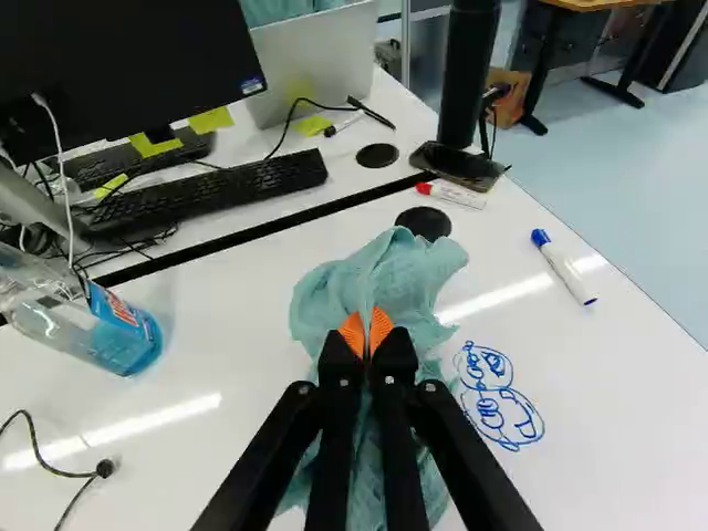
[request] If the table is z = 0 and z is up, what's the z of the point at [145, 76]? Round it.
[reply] about 20 cm
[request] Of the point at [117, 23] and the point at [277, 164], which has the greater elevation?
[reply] the point at [117, 23]
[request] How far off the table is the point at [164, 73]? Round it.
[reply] about 20 cm
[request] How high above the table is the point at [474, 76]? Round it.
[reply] about 13 cm
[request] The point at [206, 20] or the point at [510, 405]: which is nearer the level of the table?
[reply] the point at [510, 405]
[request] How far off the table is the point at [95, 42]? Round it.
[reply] about 25 cm
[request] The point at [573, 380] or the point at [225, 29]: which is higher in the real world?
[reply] the point at [225, 29]
